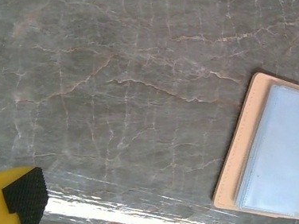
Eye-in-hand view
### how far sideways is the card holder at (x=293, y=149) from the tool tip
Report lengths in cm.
right: 7.4 cm

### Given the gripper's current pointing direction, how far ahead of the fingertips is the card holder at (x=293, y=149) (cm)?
12.1 cm

